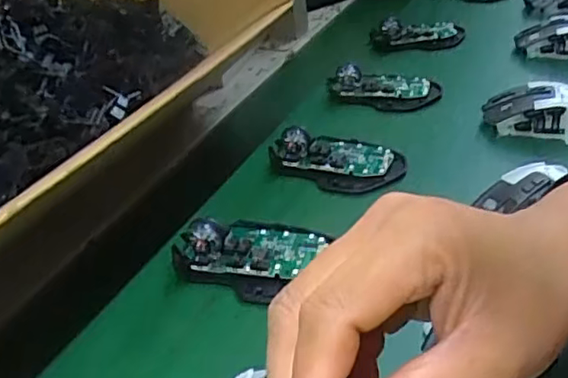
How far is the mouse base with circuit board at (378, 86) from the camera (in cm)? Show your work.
Opposite edges: (328, 79), (439, 99)
Physical size ≈ 11.7 cm
Size in pixels = √((439 - 328)² + (99 - 79)²) = 113 px
Focal length ≈ 600 px
Distance from the camera = focal length × physical size / size in pixels = 600 × 11.7 / 113 = 62.1 cm
